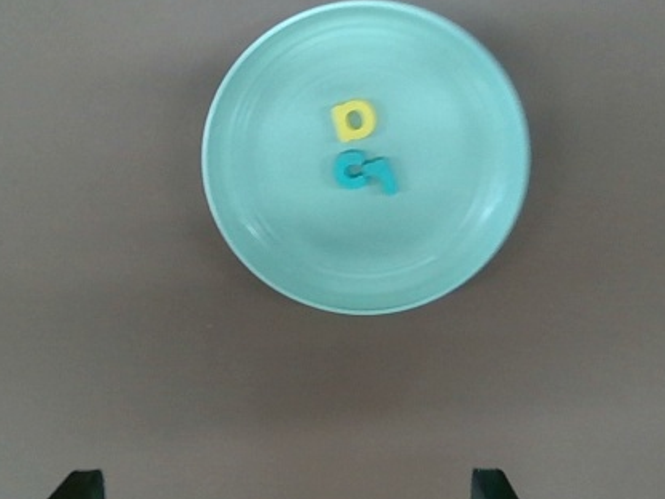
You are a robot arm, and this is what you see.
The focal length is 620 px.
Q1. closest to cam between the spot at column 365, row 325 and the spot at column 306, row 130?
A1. I'd say the spot at column 306, row 130.

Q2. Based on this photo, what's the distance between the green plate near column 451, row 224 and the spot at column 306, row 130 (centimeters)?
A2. Straight line: 11.2 centimeters.

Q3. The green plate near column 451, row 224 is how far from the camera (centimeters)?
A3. Looks like 40.6 centimeters.

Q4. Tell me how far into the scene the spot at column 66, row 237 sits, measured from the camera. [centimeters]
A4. Its depth is about 43.3 centimeters.

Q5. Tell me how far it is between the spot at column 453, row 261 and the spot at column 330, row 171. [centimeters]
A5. It's about 9.9 centimeters.

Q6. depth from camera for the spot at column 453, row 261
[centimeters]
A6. It's roughly 40.7 centimeters from the lens.

